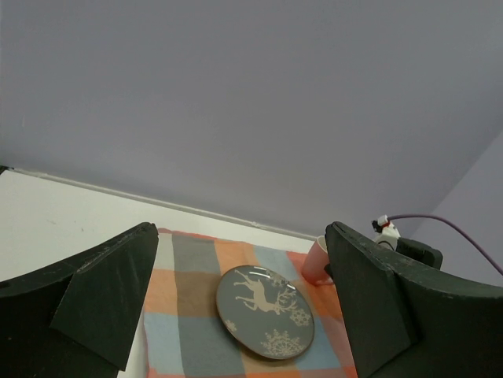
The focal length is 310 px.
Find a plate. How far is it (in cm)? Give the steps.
Position in the image: (262, 309)
Edge pixels: (226, 273), (303, 351)
Apparent span = √((303 - 226)² + (351 - 273)²) = 110 px
True span ≈ 20.8 cm
Distance = focal length · true span / apparent span = 310 · 20.8 / 110 = 58.6 cm
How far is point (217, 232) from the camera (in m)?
0.766
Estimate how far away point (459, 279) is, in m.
0.079
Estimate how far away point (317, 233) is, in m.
0.964
